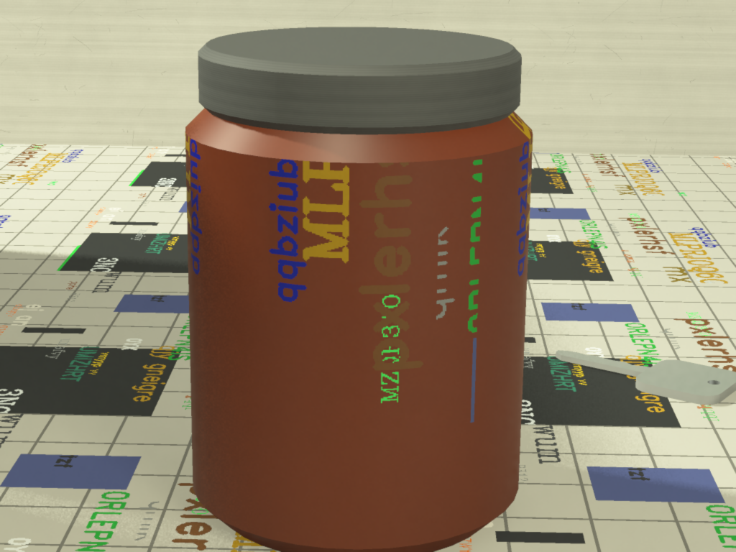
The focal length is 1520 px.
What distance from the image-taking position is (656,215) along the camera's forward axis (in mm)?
693

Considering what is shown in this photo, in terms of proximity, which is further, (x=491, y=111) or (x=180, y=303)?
(x=180, y=303)

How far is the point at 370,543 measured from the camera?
346 mm

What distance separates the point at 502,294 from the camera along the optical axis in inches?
13.67

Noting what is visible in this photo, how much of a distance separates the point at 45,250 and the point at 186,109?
0.23 metres

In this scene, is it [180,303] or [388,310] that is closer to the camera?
[388,310]

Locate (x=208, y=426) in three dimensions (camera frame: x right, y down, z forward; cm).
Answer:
(-3.8, 3.6, 35.8)

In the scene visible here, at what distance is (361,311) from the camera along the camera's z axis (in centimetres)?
33.0

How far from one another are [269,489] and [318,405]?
25 millimetres

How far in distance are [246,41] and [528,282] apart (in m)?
0.25

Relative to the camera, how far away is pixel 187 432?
430 millimetres

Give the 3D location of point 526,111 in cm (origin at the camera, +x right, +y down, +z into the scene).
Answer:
(8.6, -9.0, 82.7)

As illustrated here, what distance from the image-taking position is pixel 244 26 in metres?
0.82

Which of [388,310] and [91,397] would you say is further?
[91,397]

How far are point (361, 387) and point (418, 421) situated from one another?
0.02 metres

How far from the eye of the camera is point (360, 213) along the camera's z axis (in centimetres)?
32.4

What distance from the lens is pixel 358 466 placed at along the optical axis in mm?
340
